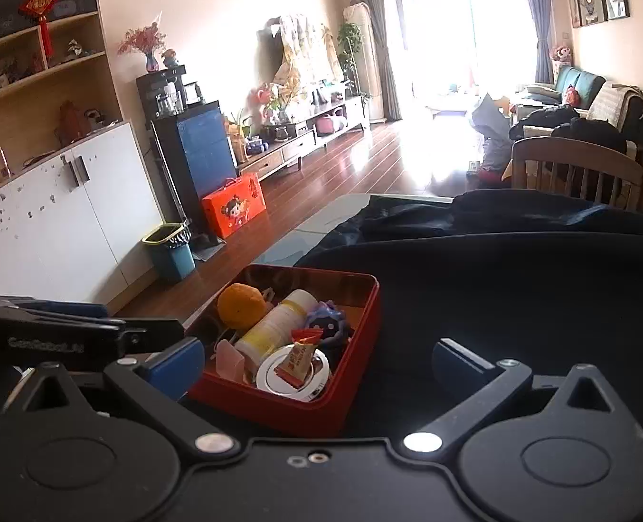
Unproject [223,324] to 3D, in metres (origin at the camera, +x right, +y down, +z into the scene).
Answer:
(-0.118, 0.077, 0.413)

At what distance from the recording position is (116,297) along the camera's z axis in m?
1.82

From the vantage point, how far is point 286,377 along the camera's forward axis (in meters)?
0.30

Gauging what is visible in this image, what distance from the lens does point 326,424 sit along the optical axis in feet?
0.90

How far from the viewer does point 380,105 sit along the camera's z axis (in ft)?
14.67

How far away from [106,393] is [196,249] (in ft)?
7.47

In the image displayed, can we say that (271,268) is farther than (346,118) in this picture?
No

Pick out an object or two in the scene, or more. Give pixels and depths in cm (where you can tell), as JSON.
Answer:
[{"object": "purple toy", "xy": [327, 320]}, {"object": "wrapped candy", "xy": [296, 360], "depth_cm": 30.7}, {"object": "red tin box", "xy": [350, 363], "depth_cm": 30.9}]

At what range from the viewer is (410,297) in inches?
17.36

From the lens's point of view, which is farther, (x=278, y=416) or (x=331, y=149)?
(x=331, y=149)

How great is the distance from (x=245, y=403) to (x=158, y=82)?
2436 mm

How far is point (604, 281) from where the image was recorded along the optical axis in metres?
0.36

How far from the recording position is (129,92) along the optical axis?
6.389 ft

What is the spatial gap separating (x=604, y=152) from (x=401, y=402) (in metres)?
0.97

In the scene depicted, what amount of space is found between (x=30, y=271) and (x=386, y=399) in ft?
6.00

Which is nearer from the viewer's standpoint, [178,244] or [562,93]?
[178,244]

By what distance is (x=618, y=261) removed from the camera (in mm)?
358

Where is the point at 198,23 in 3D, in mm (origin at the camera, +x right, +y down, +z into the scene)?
(-987, -1918, 2267)
